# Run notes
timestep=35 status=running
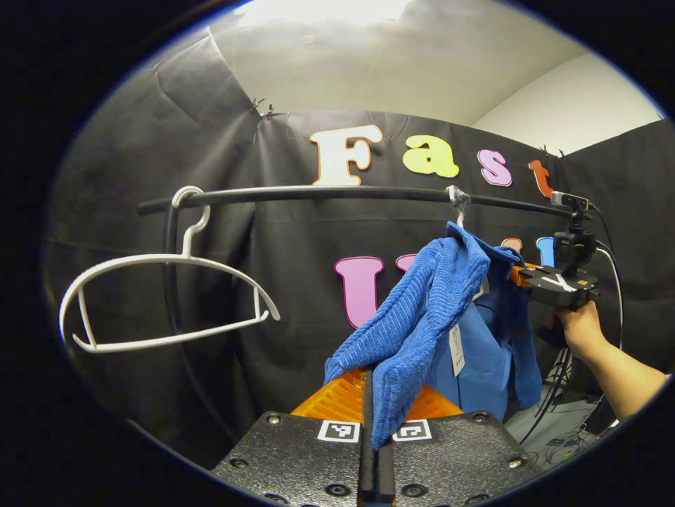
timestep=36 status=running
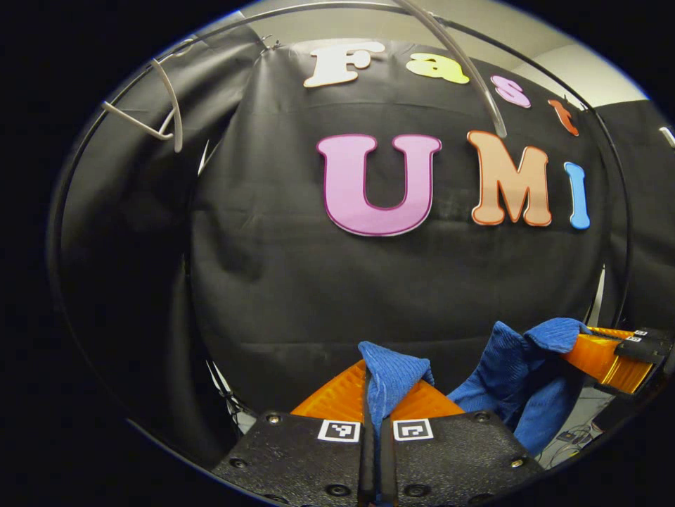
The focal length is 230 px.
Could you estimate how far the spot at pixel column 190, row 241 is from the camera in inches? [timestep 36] 18.5 inches
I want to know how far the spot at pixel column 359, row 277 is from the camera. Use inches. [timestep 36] 19.2 inches
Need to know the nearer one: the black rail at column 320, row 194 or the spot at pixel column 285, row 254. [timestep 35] the black rail at column 320, row 194
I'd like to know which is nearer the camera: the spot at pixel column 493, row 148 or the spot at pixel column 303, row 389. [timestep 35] the spot at pixel column 303, row 389
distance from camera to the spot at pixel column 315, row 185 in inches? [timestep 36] 19.4 inches
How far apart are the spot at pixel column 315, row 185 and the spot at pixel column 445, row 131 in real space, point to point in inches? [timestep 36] 14.7 inches
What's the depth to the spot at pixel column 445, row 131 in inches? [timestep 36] 17.8 inches
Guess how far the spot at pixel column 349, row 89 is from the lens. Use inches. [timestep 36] 18.3 inches
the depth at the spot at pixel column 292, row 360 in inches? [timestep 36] 19.0 inches
